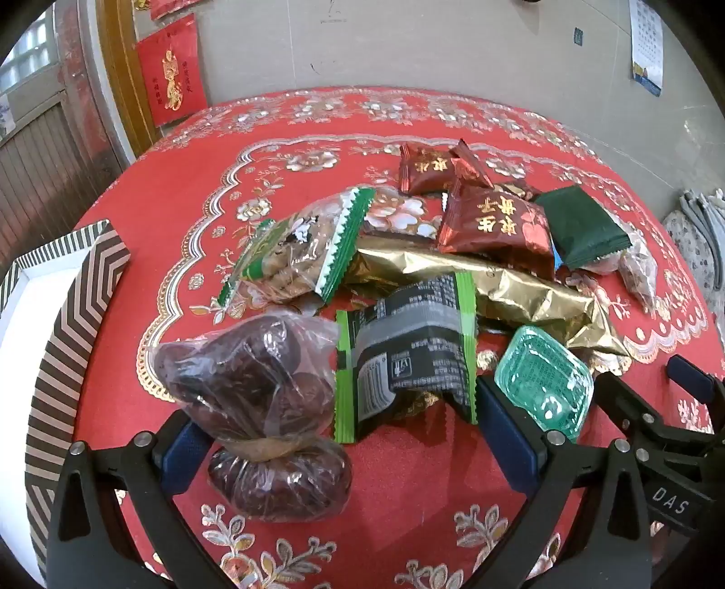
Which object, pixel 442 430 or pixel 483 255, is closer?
pixel 442 430

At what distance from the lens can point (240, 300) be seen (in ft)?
0.468

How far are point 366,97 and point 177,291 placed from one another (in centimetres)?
43.8

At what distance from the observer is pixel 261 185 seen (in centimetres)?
21.2

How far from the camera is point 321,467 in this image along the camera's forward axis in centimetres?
6.9

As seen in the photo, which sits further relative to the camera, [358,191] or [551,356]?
[358,191]

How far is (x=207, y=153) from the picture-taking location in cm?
27.2

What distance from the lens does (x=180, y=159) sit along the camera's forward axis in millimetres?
274

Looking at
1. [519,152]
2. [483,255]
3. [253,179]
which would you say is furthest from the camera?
[519,152]

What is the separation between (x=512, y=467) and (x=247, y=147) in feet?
1.124

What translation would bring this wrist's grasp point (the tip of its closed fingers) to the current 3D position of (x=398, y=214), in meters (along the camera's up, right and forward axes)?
(0.091, 0.034, 0.053)

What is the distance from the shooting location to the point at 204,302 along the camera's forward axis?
0.143 metres

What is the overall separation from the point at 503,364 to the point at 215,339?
105 millimetres

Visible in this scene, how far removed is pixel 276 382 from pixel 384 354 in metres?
0.042

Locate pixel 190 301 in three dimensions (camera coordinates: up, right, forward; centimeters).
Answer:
(-0.2, -9.1, 14.3)

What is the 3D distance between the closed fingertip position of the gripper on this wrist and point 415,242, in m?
0.071

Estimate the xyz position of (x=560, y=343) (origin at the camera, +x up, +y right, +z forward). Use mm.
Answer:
(-23, 105, 108)

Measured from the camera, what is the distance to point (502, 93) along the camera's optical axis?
1.408 ft

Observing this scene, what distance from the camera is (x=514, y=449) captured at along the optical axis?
0.065m

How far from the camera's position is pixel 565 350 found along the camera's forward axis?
0.332 feet

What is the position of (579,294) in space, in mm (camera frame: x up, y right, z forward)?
(2, 118, 107)

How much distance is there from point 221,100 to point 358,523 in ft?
2.347

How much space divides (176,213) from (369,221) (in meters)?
0.164

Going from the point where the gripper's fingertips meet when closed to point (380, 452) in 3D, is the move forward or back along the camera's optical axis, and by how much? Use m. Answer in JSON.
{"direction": "back", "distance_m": 0.032}

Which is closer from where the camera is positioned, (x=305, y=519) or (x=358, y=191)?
(x=305, y=519)

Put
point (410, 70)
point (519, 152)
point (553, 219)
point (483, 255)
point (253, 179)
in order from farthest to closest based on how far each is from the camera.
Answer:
1. point (410, 70)
2. point (519, 152)
3. point (253, 179)
4. point (553, 219)
5. point (483, 255)

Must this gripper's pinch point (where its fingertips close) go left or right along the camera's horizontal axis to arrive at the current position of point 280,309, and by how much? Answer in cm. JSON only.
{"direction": "left", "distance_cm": 3.4}
